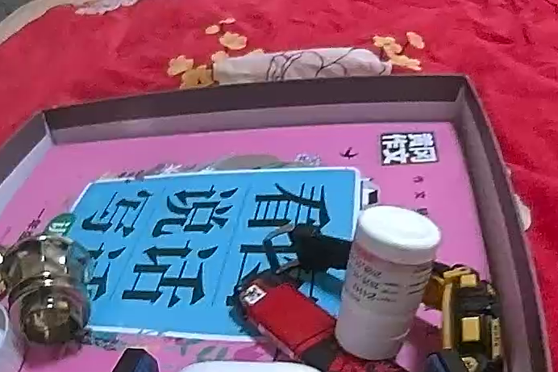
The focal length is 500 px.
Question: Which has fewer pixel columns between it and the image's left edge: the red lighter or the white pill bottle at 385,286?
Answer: the red lighter

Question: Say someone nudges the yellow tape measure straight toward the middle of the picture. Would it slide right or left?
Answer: left

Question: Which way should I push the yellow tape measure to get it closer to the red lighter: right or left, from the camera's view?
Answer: left

